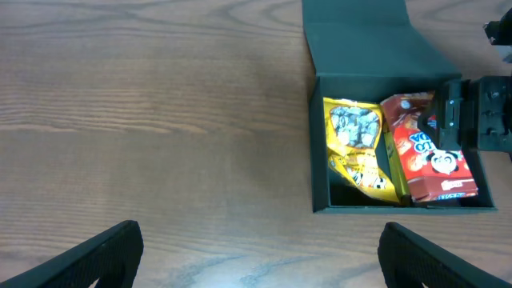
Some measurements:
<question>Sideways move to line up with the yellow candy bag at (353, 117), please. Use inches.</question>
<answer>right: 5.5in</answer>
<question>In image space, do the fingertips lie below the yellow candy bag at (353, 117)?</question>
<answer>yes</answer>
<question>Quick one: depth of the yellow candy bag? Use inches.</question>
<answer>15.1in</answer>
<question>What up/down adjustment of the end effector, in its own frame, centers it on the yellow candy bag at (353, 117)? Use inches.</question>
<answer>down: 2.4in</answer>
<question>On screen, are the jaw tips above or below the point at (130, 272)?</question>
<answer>above</answer>
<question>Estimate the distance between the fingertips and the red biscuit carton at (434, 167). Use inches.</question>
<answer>12.1in</answer>
